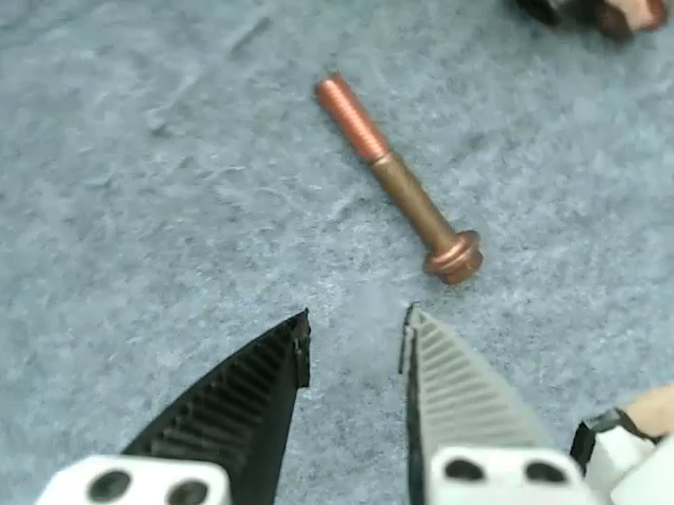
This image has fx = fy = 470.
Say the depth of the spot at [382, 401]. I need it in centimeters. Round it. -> approx. 19 centimeters
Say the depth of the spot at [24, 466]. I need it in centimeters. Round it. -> approx. 21 centimeters
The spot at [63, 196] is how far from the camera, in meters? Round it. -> approx. 0.16 meters
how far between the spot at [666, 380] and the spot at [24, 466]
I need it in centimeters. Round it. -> approx. 27 centimeters
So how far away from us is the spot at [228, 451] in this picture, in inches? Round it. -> approx. 3 inches
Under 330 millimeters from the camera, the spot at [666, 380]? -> yes
